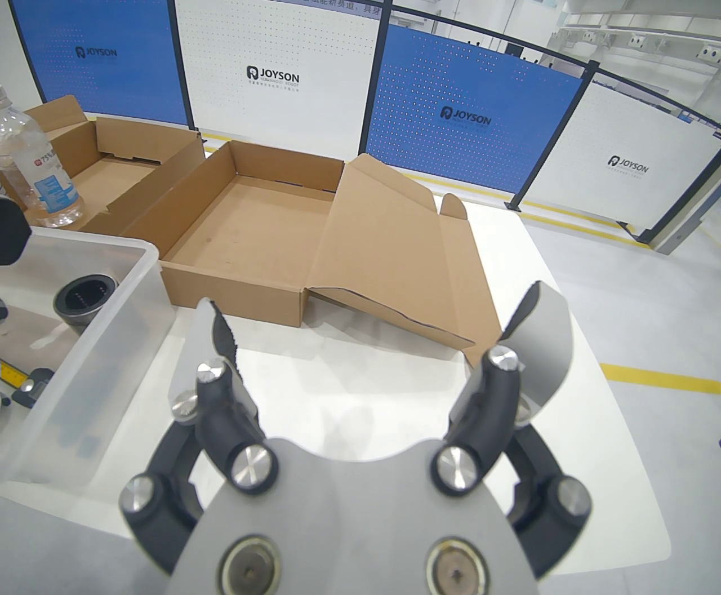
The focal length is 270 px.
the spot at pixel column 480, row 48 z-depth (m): 1.7
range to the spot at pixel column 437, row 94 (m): 1.9
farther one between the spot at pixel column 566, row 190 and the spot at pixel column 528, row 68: spot at pixel column 566, row 190
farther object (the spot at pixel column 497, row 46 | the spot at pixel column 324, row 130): spot at pixel column 324, row 130
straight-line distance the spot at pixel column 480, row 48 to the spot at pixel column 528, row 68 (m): 0.4
